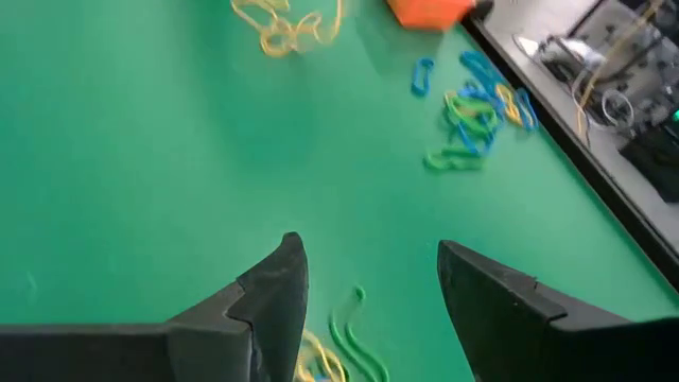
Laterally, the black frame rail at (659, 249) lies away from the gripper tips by 13.6 inches right.
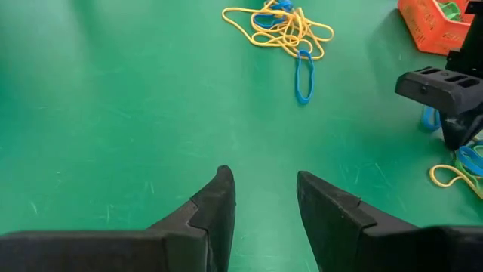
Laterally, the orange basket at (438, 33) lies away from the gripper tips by 10.1 inches right.
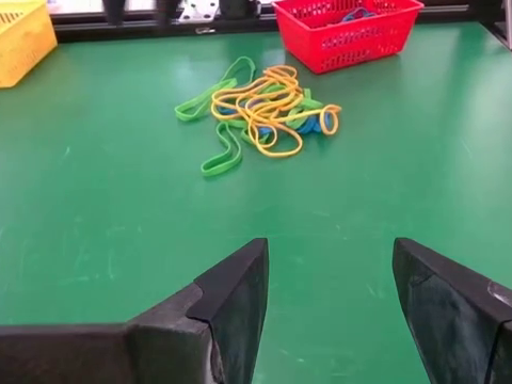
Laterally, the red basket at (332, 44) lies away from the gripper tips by 1.0 inches right.
